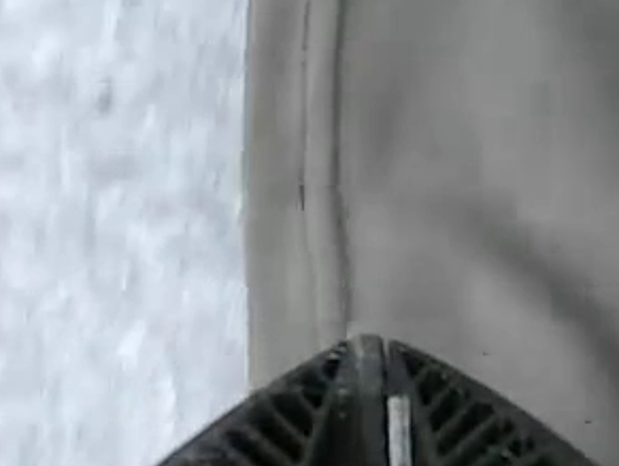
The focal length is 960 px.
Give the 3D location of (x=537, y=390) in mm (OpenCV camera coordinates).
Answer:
(50, 35, 209)

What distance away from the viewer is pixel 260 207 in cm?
20.4

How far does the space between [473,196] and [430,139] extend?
0.050ft

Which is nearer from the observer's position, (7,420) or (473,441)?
(473,441)

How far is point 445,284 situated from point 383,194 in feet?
0.077

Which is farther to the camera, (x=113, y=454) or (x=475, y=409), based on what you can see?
(x=113, y=454)

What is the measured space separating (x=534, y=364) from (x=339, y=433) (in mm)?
100

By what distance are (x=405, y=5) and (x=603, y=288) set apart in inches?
2.90

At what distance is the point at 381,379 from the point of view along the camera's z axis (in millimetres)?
126

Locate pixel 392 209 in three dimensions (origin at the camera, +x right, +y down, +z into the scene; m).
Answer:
(0.017, -0.005, 0.204)

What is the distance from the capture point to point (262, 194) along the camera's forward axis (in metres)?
0.203

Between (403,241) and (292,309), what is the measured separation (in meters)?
0.028

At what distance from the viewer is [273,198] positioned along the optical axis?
0.203 meters

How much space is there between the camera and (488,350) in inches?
8.19

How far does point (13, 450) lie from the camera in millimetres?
224

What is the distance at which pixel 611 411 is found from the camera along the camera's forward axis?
0.210m

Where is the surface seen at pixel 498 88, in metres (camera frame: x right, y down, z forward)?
(0.039, -0.030, 0.196)

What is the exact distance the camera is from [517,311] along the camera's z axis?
206 millimetres

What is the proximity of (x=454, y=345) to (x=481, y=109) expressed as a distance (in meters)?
0.052

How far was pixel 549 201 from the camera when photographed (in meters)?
0.200

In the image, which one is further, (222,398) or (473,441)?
(222,398)
